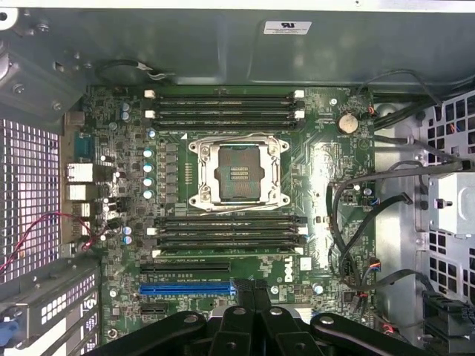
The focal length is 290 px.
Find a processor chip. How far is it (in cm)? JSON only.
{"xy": [238, 167], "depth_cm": 29.9}
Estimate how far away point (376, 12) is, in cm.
16.4
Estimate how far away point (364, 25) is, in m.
0.183
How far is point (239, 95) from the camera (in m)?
0.300
